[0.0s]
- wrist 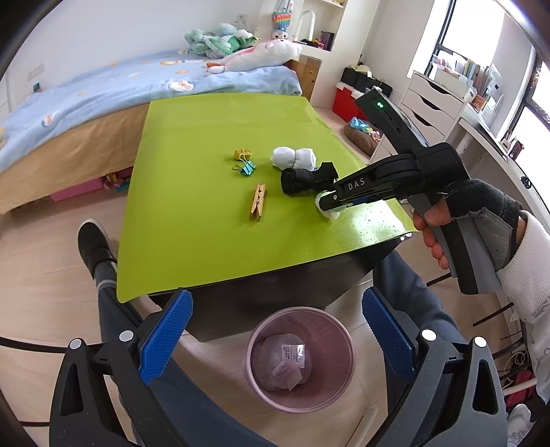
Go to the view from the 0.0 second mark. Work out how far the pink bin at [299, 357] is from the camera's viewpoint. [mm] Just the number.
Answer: 470
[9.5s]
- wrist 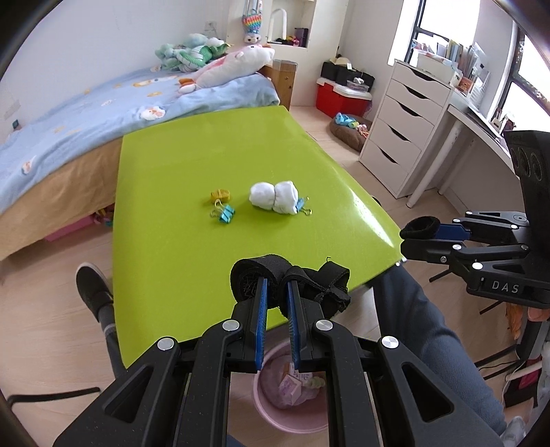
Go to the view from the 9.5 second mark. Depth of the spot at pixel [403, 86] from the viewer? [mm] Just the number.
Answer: 699
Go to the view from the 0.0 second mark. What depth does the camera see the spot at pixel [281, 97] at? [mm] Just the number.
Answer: 581
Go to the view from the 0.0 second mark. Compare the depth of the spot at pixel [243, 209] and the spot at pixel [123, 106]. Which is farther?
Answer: spot at pixel [123, 106]
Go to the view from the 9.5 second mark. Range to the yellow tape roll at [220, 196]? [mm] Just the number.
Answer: 311
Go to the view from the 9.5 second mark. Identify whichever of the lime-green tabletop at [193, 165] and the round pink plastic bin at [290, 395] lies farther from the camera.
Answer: round pink plastic bin
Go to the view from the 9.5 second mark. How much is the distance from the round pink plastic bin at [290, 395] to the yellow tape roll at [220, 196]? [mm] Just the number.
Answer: 505
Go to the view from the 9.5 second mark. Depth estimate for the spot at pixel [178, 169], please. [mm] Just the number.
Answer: 362
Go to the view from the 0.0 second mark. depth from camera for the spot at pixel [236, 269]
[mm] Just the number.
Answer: 221
